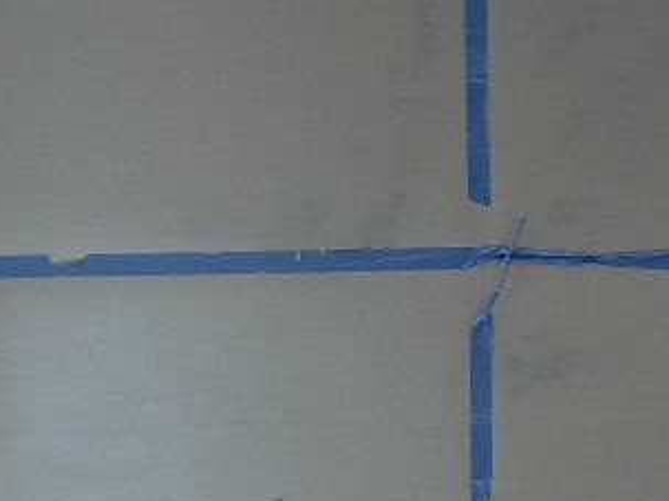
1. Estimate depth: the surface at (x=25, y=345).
approx. 18.6 inches
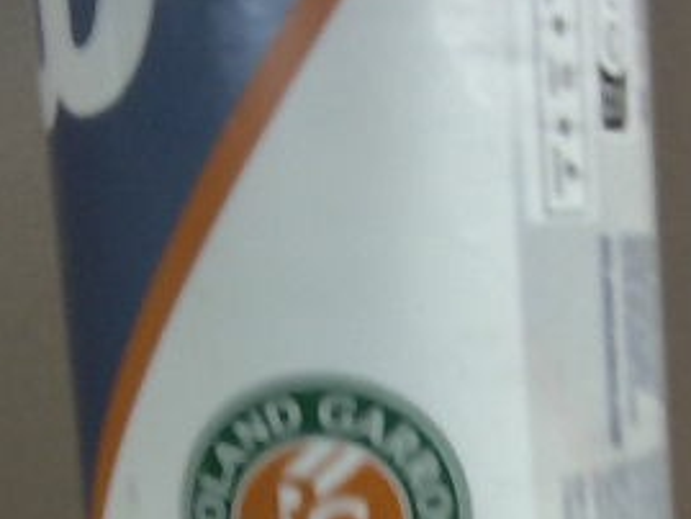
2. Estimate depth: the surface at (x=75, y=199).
approx. 4.2 inches
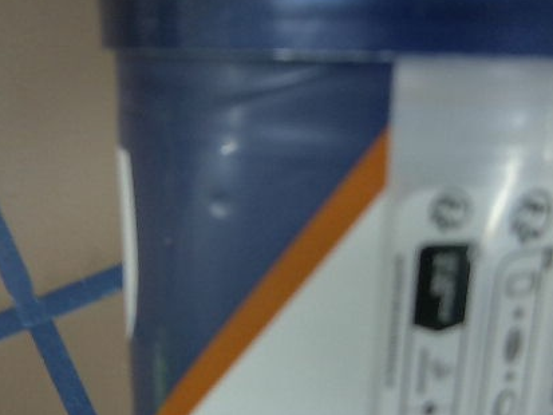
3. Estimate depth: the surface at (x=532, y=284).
approx. 6.5 inches
